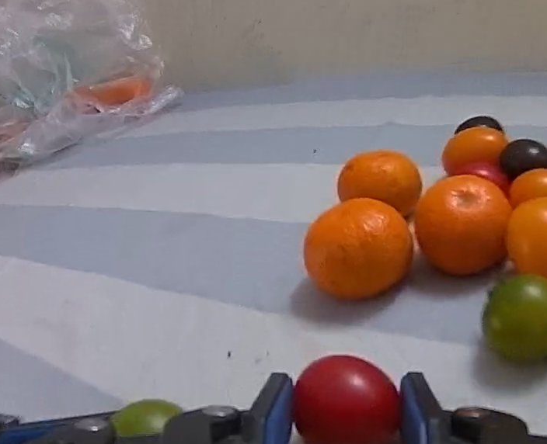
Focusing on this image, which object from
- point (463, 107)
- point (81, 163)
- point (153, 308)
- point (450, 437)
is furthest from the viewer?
point (81, 163)

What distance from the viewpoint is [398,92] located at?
1.403 ft

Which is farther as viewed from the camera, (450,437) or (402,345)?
(402,345)

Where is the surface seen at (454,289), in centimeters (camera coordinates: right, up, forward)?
(6.7, -2.5, 20.8)

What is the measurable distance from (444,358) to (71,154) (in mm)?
447

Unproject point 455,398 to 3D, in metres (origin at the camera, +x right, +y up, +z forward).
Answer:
(0.054, -0.054, 0.164)

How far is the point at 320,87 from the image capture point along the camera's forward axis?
495 mm

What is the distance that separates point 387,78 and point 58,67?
35.5 centimetres

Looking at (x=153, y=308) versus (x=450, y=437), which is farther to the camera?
(x=153, y=308)

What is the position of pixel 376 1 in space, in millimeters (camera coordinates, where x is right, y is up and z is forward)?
(82, 185, 457)

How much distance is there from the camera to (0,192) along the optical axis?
1.656 feet

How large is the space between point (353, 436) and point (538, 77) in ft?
1.186

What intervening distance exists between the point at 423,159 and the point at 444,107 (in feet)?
0.277

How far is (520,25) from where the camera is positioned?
15.96 inches

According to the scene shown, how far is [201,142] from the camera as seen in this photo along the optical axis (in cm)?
44.5

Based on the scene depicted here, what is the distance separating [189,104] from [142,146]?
0.102 metres

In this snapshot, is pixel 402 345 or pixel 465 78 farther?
pixel 465 78

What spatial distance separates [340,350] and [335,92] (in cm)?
31.2

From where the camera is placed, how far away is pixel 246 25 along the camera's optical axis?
1.752 feet

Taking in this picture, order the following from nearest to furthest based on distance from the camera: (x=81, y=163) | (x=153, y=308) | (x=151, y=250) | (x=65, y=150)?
1. (x=153, y=308)
2. (x=151, y=250)
3. (x=81, y=163)
4. (x=65, y=150)

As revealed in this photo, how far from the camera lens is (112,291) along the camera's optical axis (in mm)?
284

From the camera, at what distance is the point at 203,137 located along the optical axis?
45.5 centimetres

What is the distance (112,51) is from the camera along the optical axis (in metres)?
0.570
